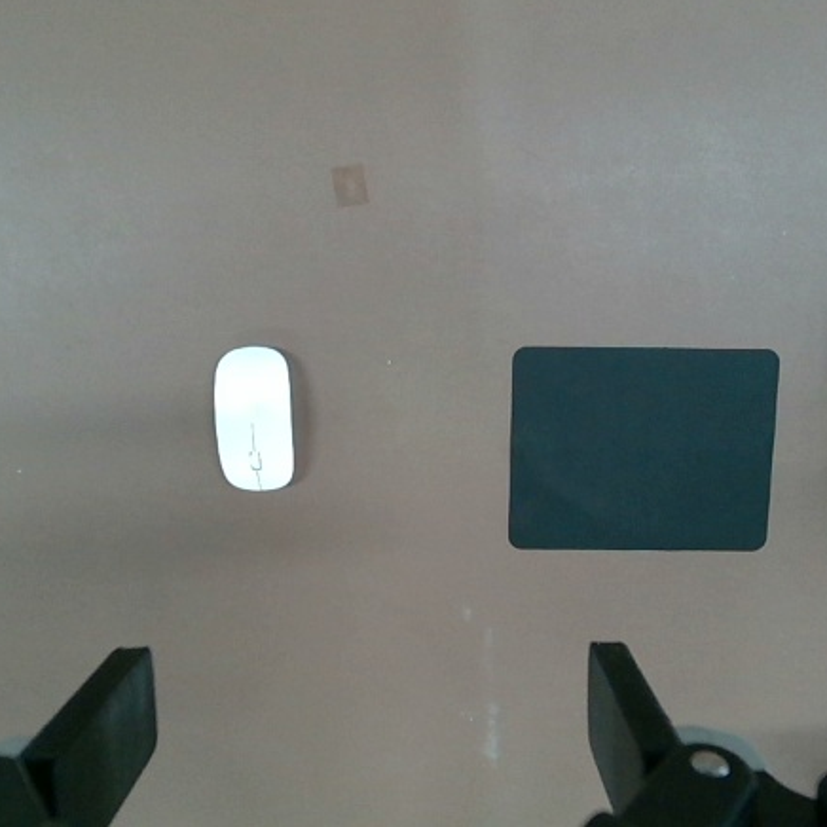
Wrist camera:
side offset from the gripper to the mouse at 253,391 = left: 4.6 inches
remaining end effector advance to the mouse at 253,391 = 15.6 inches
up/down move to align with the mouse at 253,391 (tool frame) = up: 0.7 inches
